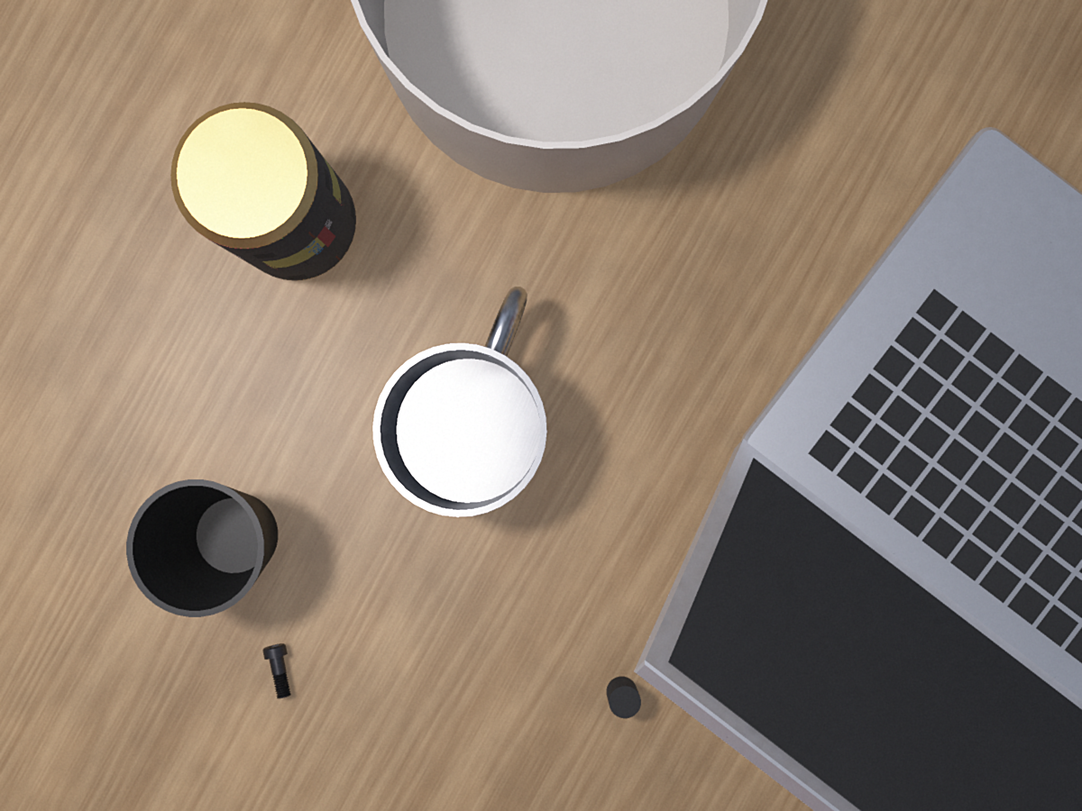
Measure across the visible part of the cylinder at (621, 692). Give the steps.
Real span ~ 2.2 cm
Opposite edges: (618, 676), (628, 717)
Span in the image = sqrt((628 - 618)**2 + (717 - 676)**2) = 42 px
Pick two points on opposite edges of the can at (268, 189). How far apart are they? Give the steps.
Real span ~ 6.2 cm
Opposite edges: (215, 243), (313, 144)
Span in the image = sqrt((313 - 215)**2 + (243 - 144)**2) = 139 px
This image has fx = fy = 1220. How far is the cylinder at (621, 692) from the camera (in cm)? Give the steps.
Distance from the camera = focal length * real span / span in the image = 1220 * 2.2 / 42 = 63.9 cm
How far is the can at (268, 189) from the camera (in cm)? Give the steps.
Distance from the camera = focal length * real span / span in the image = 1220 * 6.2 / 139 = 54.4 cm
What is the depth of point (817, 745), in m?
0.499
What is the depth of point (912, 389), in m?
0.649
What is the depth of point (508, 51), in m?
0.663
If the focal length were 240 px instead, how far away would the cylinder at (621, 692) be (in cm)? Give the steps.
Distance from the camera = focal length * real span / span in the image = 240 * 2.2 / 42 = 12.6 cm
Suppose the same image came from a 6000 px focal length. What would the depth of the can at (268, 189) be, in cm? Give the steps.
Distance from the camera = focal length * real span / span in the image = 6000 * 6.2 / 139 = 267.6 cm
